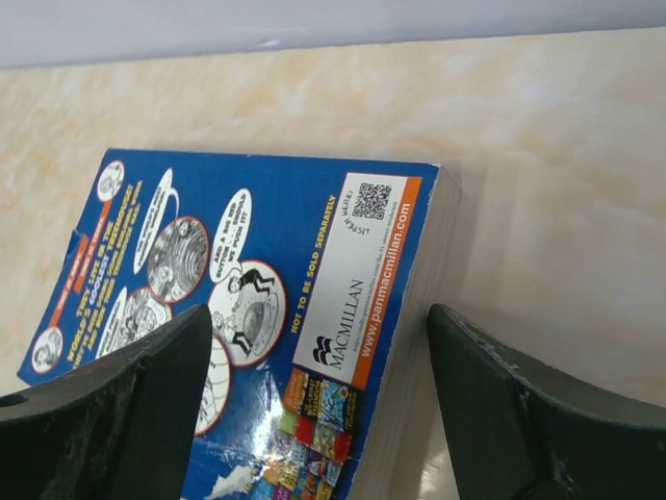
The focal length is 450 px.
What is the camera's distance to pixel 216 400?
158 millimetres

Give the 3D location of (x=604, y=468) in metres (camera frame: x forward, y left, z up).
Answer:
(0.057, -0.035, -0.028)

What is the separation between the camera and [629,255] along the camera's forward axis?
0.412 ft

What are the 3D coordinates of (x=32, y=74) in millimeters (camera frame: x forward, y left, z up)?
(399, 269, 157)

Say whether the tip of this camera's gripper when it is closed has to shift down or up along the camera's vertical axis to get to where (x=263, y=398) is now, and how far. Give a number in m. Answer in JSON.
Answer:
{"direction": "down", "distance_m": 0.027}

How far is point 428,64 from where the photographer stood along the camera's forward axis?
0.577ft

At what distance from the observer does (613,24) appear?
0.14 m

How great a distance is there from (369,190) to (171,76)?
0.19 metres

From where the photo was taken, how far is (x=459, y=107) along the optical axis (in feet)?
0.54

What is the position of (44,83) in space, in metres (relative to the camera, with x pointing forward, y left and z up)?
(0.379, 0.245, 0.141)

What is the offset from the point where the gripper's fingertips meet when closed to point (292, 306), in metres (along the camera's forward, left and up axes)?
(0.003, 0.009, 0.002)

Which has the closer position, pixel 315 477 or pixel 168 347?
pixel 168 347

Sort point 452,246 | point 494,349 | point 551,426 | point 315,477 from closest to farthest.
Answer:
point 551,426, point 494,349, point 315,477, point 452,246

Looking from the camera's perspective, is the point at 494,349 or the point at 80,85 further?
the point at 80,85

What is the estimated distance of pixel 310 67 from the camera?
0.21 m

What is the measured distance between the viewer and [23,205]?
0.35 m

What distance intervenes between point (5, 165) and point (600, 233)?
44.8cm

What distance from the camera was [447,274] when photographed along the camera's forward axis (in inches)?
6.01

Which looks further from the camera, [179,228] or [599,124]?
[179,228]

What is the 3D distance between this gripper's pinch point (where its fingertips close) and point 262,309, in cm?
2.3

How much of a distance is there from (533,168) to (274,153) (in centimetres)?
11.5

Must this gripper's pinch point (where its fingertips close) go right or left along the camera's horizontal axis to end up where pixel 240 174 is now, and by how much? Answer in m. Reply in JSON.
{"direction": "left", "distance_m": 0.034}

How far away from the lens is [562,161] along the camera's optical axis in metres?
0.14

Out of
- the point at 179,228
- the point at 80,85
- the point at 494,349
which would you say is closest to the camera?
the point at 494,349

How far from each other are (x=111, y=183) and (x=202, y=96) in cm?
6.9

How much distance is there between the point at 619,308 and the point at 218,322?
0.429 ft

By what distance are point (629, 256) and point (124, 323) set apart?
19.2 cm
